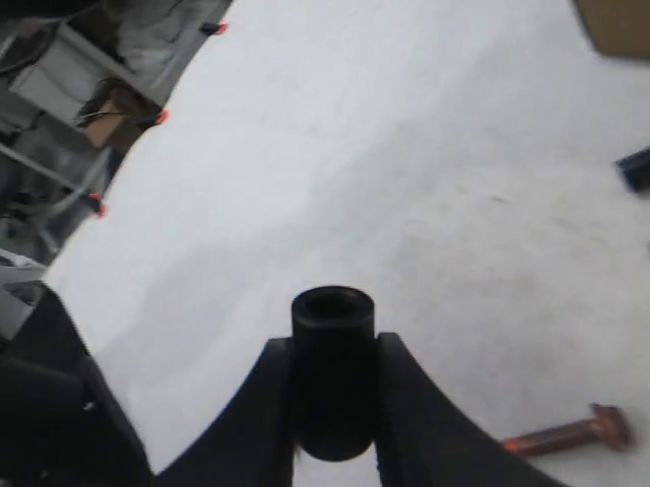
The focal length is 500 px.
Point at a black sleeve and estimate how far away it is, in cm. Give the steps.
Location: (334, 392)
Endpoints: (333, 286), (337, 460)
Size in the image = sqrt((337 - 333)^2 + (460 - 286)^2) = 174 px
Physical size ≈ 3.7 cm
Depth = focal length * physical size / size in the image = 500 * 3.7 / 174 = 10.6 cm
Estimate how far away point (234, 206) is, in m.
0.527
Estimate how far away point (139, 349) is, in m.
0.490
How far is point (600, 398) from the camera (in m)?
0.243
